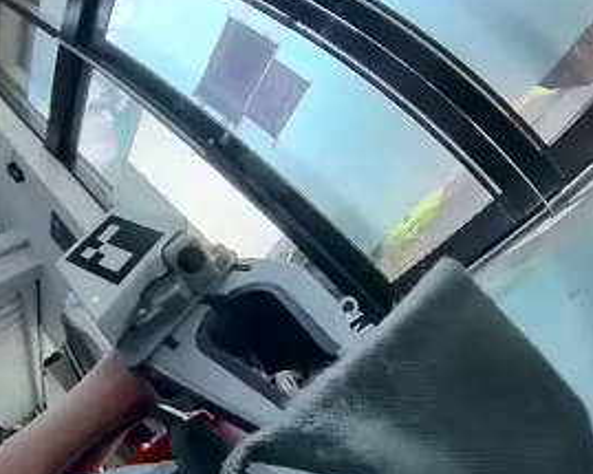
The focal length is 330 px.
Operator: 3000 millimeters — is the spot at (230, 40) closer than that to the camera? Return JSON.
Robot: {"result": true}
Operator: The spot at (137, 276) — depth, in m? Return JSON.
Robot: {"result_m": 0.179}
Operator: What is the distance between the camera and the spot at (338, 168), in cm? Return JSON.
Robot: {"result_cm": 154.7}
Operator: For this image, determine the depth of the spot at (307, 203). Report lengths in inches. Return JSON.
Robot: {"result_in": 65.7}
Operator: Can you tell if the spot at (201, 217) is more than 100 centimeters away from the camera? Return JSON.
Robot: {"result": true}
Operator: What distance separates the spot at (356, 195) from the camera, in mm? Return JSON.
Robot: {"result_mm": 1558}
